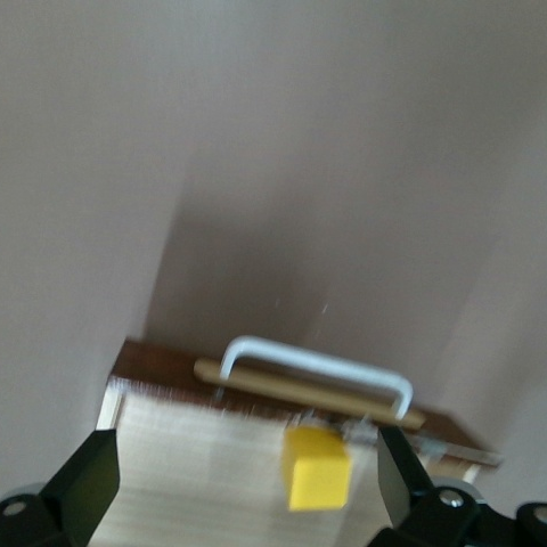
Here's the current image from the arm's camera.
Operator: to point at the small bright yellow block at column 315, row 458 how must the gripper move in left right and up down
Robot: Right 43 mm / down 113 mm.
Operator: How far do I need to slide sideways to line up with the handle at column 296, row 358?
Robot: Right 27 mm.
Operator: Does the TCP fall short of the small bright yellow block at column 315, row 458 after 94 mm along its heading? Reply YES or NO.
Robot: YES.
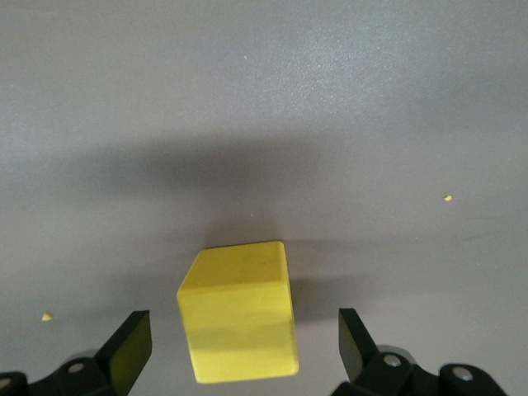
Operator: to point at the small bright yellow block at column 233, row 293 how must the gripper move in left right and up down
Robot: Left 4 mm / up 21 mm.
